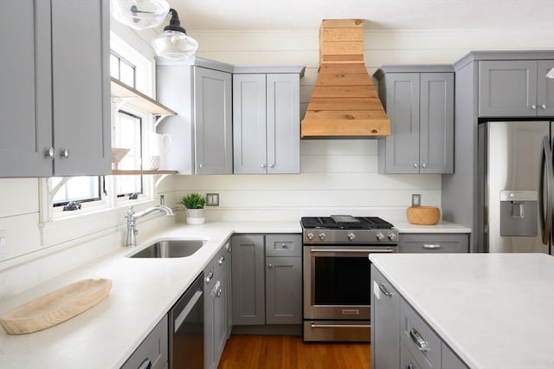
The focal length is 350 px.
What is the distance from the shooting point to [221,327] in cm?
249

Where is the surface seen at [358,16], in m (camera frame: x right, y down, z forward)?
(0.73, -1.50, 3.12)

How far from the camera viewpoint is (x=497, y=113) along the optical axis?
2.86 metres

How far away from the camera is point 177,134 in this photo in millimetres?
2986

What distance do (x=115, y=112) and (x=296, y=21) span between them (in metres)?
1.87

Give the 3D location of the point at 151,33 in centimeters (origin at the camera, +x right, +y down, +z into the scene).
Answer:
(-104, -124, 287)

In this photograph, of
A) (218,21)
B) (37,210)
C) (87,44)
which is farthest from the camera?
(218,21)

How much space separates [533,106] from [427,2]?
122 centimetres

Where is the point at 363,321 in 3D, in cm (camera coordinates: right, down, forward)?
(70, 112, 285)

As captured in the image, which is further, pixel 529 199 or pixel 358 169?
pixel 358 169

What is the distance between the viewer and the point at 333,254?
2.84 m

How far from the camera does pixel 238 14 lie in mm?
3086

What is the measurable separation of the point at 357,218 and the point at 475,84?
1.50 metres

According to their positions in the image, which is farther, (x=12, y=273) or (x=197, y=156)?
(x=197, y=156)

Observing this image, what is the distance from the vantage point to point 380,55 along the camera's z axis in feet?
11.4

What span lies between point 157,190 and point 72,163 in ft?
6.17

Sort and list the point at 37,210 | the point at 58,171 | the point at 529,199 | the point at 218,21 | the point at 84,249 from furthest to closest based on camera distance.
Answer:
the point at 218,21 → the point at 529,199 → the point at 84,249 → the point at 37,210 → the point at 58,171

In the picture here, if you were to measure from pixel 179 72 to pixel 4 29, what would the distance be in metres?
2.19

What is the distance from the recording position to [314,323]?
2877 mm

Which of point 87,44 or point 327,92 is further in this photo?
point 327,92

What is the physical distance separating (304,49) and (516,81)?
1.87 metres

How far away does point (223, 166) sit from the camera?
3146mm

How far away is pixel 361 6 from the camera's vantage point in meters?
2.92
